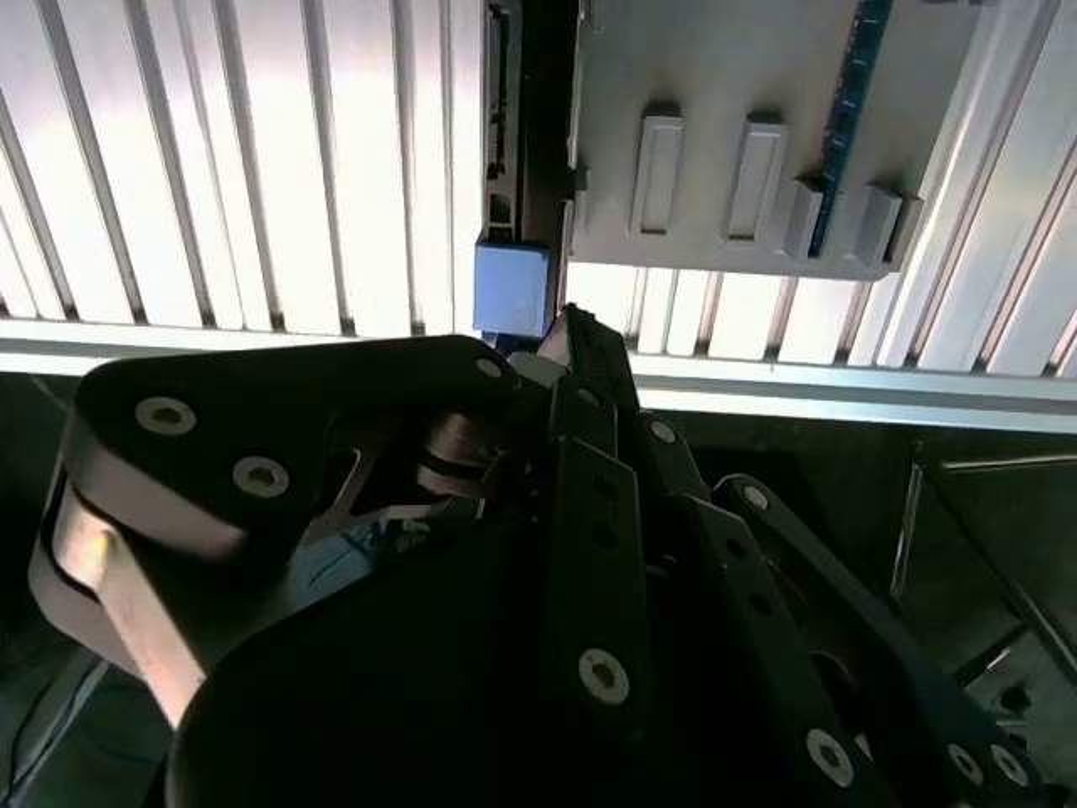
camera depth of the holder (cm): 29.4
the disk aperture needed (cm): 2.1
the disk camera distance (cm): 18.8
